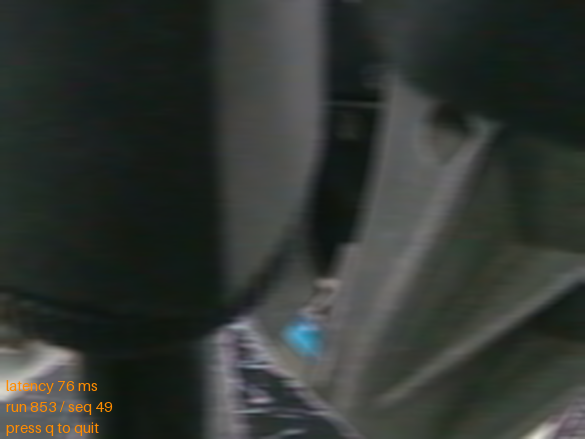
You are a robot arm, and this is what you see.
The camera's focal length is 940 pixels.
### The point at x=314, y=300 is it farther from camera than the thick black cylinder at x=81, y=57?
Yes.

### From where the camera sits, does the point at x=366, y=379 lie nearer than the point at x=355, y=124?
Yes.

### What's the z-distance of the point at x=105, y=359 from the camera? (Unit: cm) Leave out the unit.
7.4

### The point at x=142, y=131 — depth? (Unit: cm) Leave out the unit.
6.2

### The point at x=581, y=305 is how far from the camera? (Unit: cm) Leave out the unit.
17.5

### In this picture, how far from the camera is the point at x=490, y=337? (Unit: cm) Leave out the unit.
16.5

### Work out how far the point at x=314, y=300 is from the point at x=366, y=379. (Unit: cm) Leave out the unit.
6.9

